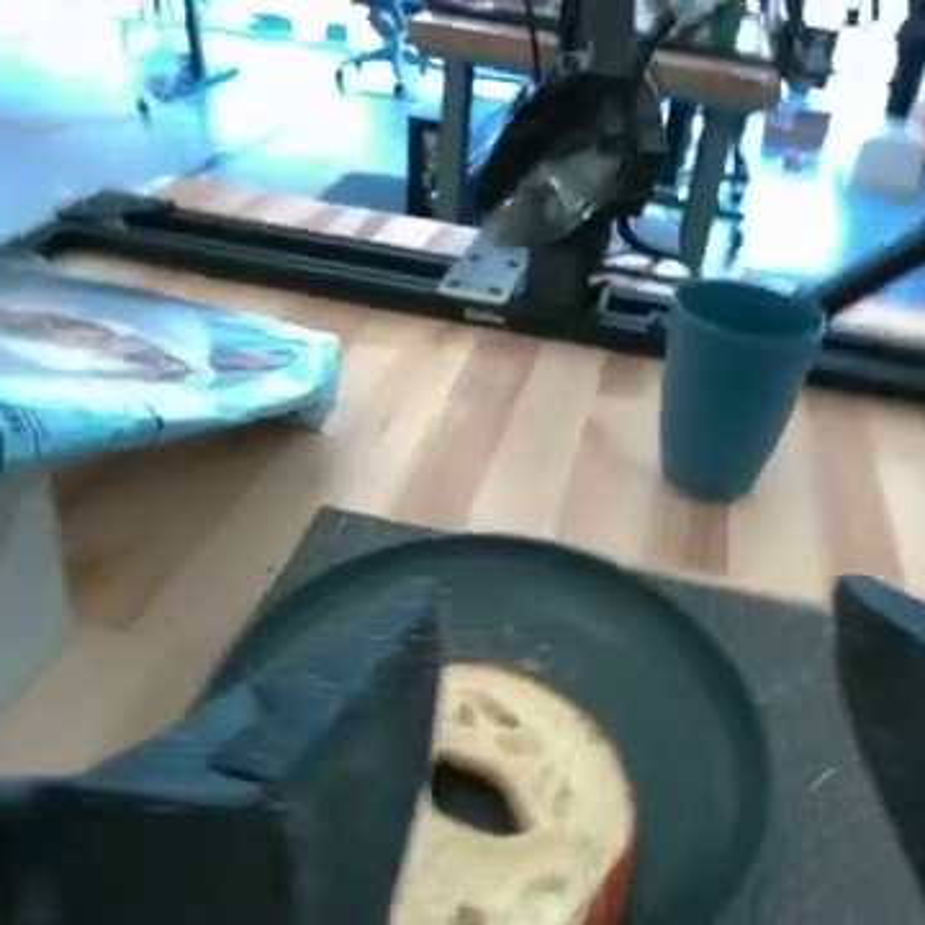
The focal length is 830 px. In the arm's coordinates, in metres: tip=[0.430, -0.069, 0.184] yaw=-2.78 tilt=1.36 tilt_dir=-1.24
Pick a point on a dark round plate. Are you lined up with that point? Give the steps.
Dark round plate: pixel (551, 615)
Going straight down, the gripper lands: below the image
Offset right in the image: about 0.006 m
Offset up in the image: about 0.185 m
Image right, in the arm's axes = (cos(yaw), sin(yaw)) = (cos(-2.78), sin(-2.78)) = (-0.935, -0.354)
Image up, in the arm's axes = (-sin(yaw), cos(yaw)) = (0.354, -0.935)
Move = offset right * image right + offset up * image up = 0.006 * (-0.935, -0.354) + 0.185 * (0.354, -0.935) = (0.060, -0.175) m
New position = tip + move = (0.430, -0.069) + (0.060, -0.175) = (0.490, -0.244) m
Distance to move = sqrt(0.060^2 + (-0.175)^2) = 0.185 m
Lined up (within 0.02 m)? 0.185 >= 0.02, so no
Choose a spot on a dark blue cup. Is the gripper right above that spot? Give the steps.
Dark blue cup: pixel (741, 412)
Going straight down, the gripper lands: below the image
Offset right in the image: about 0.093 m
Offset up in the image: about 0.283 m
Image right, in the arm's axes = (cos(yaw), sin(yaw)) = (cos(-2.78), sin(-2.78)) = (-0.935, -0.354)
Image up, in the arm's axes = (-sin(yaw), cos(yaw)) = (0.354, -0.935)
Move = offset right * image right + offset up * image up = 0.093 * (-0.935, -0.354) + 0.283 * (0.354, -0.935) = (0.013, -0.298) m
New position = tip + move = (0.430, -0.069) + (0.013, -0.298) = (0.443, -0.367) m
Distance to move = sqrt(0.013^2 + (-0.298)^2) = 0.298 m
Lined up (within 0.02 m)? 0.298 >= 0.02, so no
